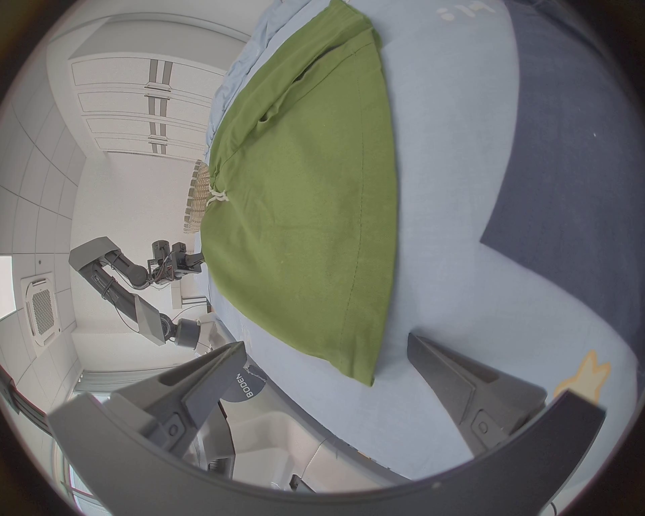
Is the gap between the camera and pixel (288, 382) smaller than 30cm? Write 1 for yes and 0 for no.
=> 1
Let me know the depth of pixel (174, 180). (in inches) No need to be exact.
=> 77in.
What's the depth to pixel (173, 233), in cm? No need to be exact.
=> 248cm.
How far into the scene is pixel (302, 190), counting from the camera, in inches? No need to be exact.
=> 6in.
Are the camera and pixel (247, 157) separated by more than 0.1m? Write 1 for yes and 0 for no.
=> 1
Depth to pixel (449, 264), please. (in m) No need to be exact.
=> 0.07m.
